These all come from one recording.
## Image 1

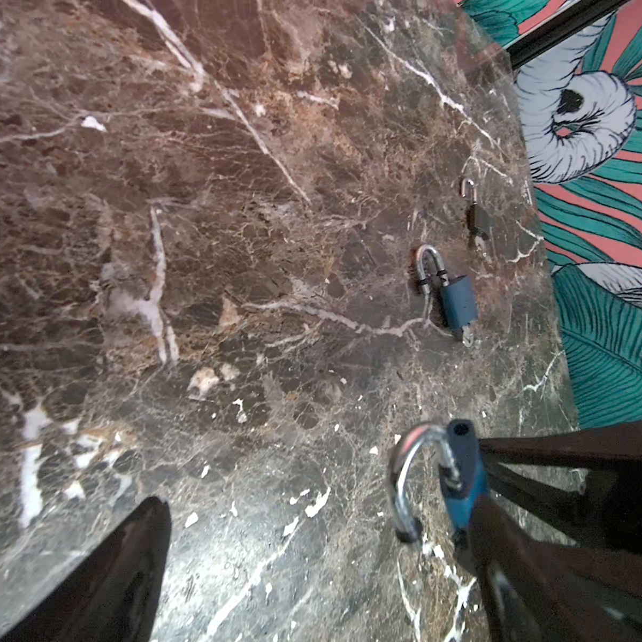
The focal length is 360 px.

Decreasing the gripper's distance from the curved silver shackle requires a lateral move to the right.
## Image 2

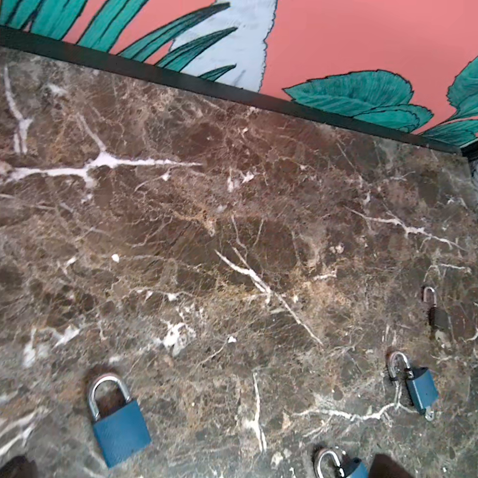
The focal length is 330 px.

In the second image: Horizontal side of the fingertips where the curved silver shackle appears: left
